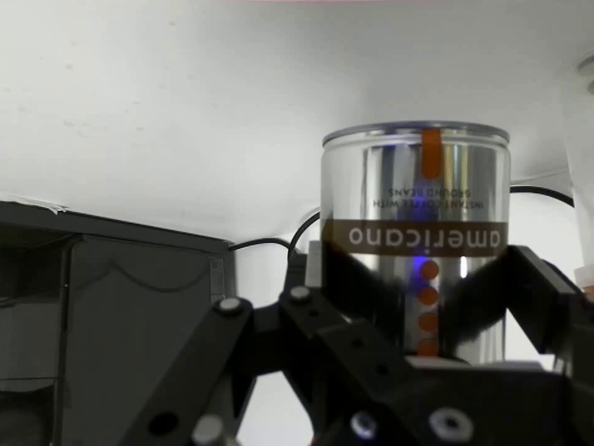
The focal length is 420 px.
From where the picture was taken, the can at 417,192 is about 5.4 in away.
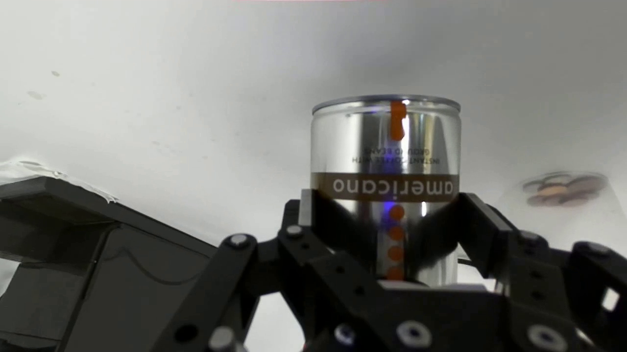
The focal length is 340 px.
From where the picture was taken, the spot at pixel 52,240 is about 17.7 in away.
